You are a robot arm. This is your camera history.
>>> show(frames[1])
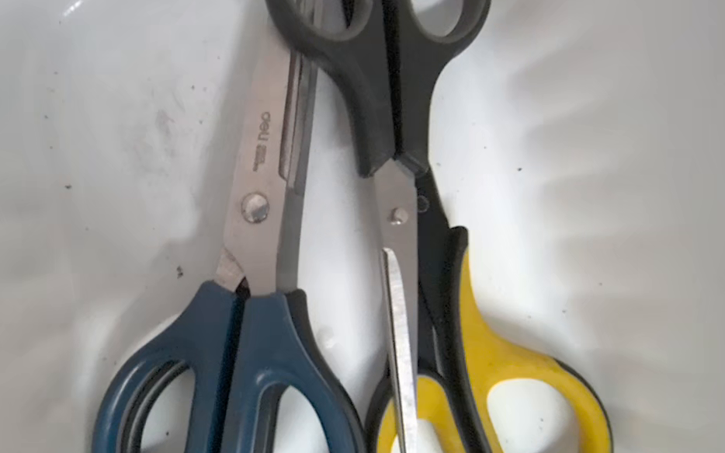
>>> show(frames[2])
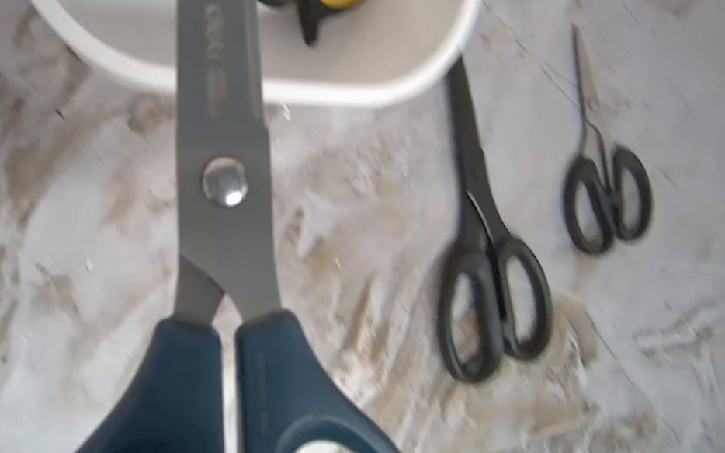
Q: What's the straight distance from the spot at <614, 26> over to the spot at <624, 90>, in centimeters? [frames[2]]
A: 3.4 cm
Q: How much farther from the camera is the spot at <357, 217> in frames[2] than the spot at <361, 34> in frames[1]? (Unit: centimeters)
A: 12.2 cm
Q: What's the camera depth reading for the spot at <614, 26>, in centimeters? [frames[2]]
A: 33.2 cm
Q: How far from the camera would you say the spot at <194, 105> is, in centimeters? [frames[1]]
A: 13.5 cm
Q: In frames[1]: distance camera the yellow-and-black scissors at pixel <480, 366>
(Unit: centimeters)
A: 14.7 cm
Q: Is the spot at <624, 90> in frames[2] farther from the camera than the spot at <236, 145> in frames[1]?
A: yes
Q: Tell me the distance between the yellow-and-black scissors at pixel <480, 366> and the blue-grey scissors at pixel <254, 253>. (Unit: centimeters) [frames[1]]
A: 6.6 cm
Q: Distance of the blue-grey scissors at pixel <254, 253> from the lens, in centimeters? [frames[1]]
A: 12.5 cm
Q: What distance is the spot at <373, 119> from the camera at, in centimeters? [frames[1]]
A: 13.3 cm
